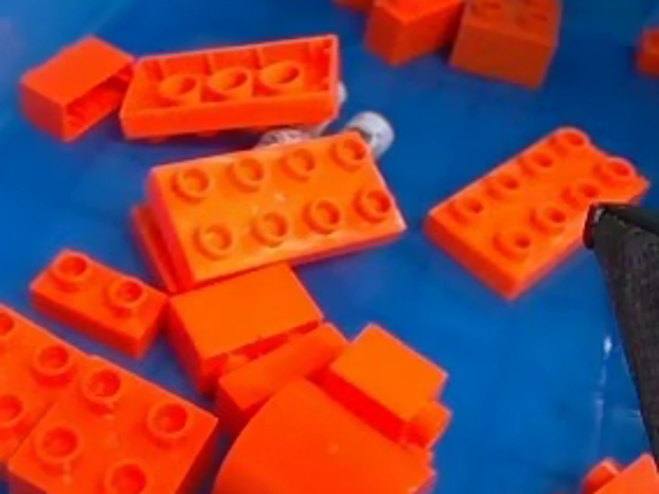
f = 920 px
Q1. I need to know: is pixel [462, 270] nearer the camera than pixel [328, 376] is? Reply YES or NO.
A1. NO

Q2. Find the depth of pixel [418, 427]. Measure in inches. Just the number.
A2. 7.3

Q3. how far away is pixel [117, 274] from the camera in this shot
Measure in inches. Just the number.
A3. 8.5

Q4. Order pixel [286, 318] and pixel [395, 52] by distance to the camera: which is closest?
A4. pixel [286, 318]

